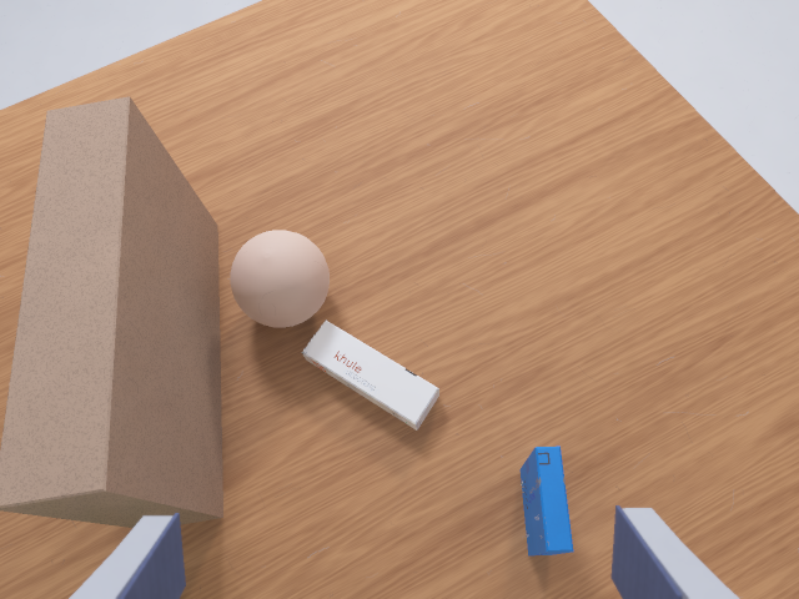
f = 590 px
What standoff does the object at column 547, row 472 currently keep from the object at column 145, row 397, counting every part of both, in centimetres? 16.0 centimeters
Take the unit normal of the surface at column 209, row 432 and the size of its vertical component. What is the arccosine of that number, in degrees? 90 degrees
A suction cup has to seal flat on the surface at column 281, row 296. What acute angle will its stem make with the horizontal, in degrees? 41 degrees
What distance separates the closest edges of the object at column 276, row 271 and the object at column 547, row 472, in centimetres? 14.1 centimeters
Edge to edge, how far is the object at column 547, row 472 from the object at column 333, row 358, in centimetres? 5.8 centimeters
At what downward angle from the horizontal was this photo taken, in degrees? 65 degrees
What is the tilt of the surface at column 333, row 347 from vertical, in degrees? 90 degrees
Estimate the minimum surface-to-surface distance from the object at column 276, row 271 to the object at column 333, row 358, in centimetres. 0.7 centimeters
